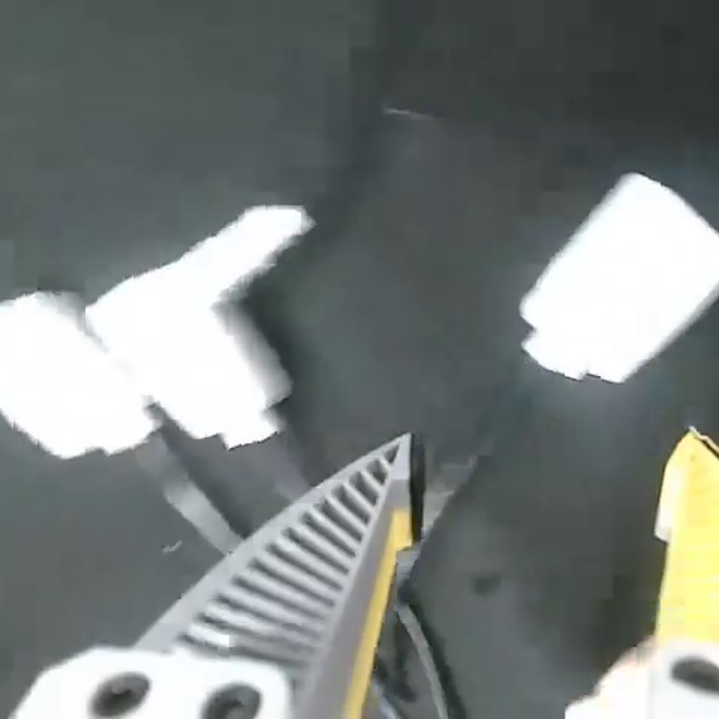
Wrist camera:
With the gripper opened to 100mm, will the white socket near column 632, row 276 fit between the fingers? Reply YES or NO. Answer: YES
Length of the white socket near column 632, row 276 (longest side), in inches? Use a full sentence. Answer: End to end, the white socket near column 632, row 276 spans about 2.4in.
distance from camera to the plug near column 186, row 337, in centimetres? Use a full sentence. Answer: Looking through the camera, the plug near column 186, row 337 is about 19.9cm away.
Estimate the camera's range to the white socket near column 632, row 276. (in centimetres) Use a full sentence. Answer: The estimated depth of the white socket near column 632, row 276 from the camera is 19.4cm.
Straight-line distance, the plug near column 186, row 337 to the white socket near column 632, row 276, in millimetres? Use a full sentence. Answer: The Euclidean distance from the plug near column 186, row 337 to the white socket near column 632, row 276 measures 130mm.
